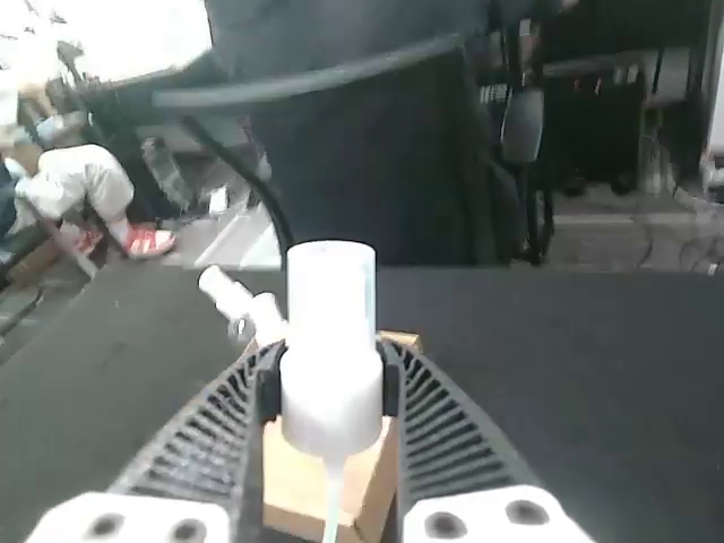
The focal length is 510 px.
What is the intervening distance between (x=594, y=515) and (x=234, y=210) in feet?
6.867

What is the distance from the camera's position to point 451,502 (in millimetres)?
78

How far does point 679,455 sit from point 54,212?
6.625 feet

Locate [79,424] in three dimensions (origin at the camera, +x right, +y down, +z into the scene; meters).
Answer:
(-0.265, 0.153, 0.496)

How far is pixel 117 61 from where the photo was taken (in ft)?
6.564

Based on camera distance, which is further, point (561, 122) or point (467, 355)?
point (561, 122)

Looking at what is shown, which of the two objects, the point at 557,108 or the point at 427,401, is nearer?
the point at 427,401

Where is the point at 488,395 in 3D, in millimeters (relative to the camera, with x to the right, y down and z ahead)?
(100, 98, 387)

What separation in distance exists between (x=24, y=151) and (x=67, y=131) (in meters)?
0.169

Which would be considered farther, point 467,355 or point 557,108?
point 557,108

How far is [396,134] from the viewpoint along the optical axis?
649mm

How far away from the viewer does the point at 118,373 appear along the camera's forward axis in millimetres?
534

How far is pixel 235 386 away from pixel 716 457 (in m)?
0.326

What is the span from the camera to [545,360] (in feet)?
1.288

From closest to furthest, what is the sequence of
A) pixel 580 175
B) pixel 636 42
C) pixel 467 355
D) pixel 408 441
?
1. pixel 408 441
2. pixel 467 355
3. pixel 636 42
4. pixel 580 175

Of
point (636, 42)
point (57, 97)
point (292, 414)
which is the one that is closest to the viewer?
point (292, 414)

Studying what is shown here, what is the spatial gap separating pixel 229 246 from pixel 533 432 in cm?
182.1

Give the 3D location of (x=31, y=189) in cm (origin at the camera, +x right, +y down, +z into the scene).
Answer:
(-112.8, -26.5, 179.2)

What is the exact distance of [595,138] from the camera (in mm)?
1439

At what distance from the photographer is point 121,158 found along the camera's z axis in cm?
218.5

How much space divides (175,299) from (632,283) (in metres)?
0.472

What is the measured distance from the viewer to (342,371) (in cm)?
11.6

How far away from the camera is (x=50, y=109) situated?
79.21 inches
